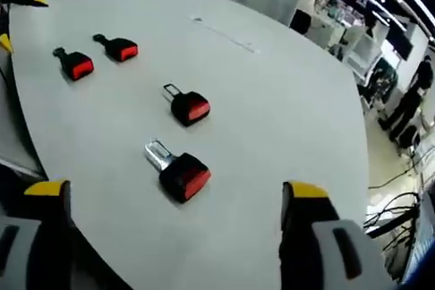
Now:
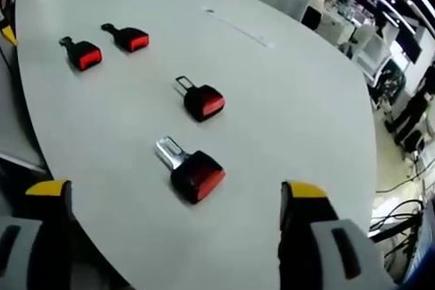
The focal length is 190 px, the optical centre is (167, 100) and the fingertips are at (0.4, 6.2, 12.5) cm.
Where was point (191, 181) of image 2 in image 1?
[179, 182]
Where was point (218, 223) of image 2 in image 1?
[208, 222]
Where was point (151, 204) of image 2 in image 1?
[142, 205]
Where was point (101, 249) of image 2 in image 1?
[96, 249]
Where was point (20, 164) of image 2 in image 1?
[16, 169]
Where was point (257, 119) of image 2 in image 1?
[243, 122]
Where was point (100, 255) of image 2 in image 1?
[99, 257]
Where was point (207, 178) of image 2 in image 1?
[193, 178]
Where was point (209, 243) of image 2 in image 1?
[200, 242]
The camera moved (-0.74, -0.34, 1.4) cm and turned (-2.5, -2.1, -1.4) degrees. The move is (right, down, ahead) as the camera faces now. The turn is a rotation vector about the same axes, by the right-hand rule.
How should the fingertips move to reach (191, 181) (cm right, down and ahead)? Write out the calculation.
In image 1: (179, 182)
Lens distortion: small
With the camera's turn undone = (179, 182) rotated by (2.5, 2.1, 1.4) degrees = (184, 173)
Parallax in y = 173 - 181 = -8 px, too small to triangulate
Depth by eye ≈ 18.6 cm
Right of the camera ≈ 2.6 cm
Down from the camera ≈ 8.6 cm
From the fingertips = (right, down, depth) - fingertips = (2.6, 8.6, 18.6) - (0.4, 6.2, 12.5) = (2.2, 2.4, 6.1) cm
Between the fingers? no
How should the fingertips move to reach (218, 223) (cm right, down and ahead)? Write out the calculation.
In image 1: (208, 222)
Lens distortion: too large to triangulate
Depth by eye ≈ 17.9 cm
Right of the camera ≈ 5.9 cm
Down from the camera ≈ 14.1 cm
From the fingertips = (right, down, depth) - fingertips = (5.9, 14.1, 17.9) - (0.4, 6.2, 12.5) = (5.5, 7.9, 5.4) cm
Between the fingers? no
